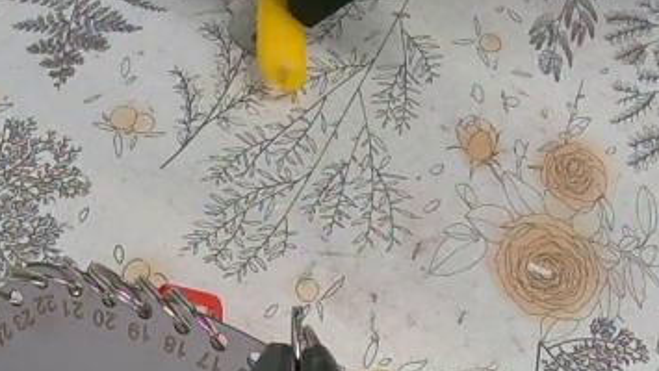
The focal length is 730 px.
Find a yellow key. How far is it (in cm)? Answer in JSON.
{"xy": [279, 34], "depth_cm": 26.7}
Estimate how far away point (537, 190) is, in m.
0.27
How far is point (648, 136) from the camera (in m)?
0.28
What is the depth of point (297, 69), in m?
0.27
